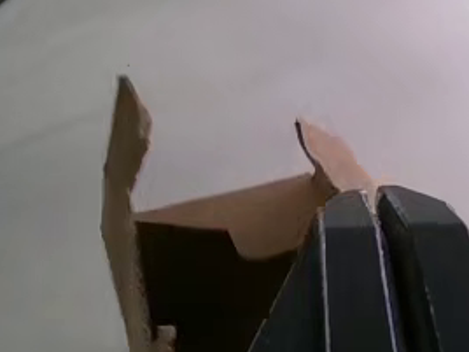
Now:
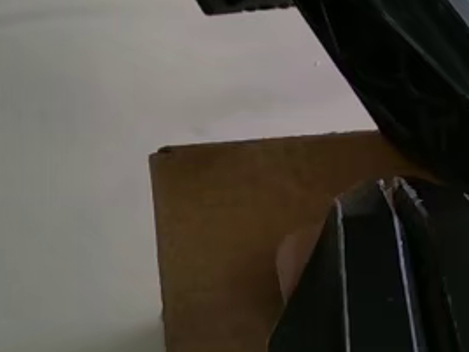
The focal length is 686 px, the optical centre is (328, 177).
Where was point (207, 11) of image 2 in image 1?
moved
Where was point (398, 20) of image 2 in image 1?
moved
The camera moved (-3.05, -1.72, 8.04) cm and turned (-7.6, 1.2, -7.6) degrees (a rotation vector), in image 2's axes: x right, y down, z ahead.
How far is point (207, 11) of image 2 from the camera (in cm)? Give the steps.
Same point in image 1: it moved, so can't triangulate
Estimated depth ≈ 14.8 cm
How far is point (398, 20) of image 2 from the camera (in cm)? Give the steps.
Same point in image 1: it moved, so can't triangulate
Estimated depth ≈ 11.2 cm
